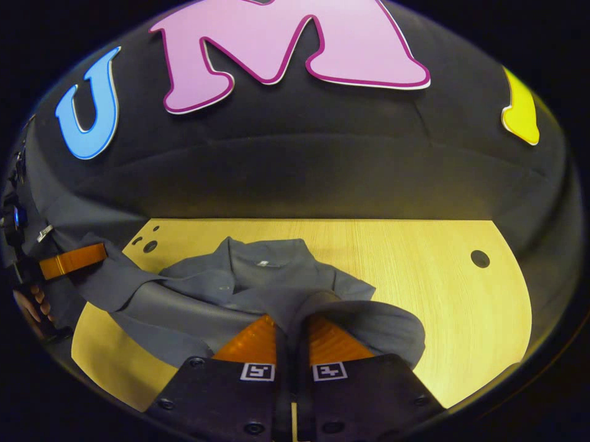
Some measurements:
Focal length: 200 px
Measured from the camera, is the spot at pixel (355, 238) farther than the spot at pixel (431, 283)?
Answer:
yes
Quick sanity check: the spot at pixel (423, 164) more than 200 millimeters out from the camera?
Answer:
yes
Depth estimate for the spot at pixel (246, 212), please.
Answer:
473 millimeters
Estimate depth: the spot at pixel (212, 108).
Answer:
229 millimeters
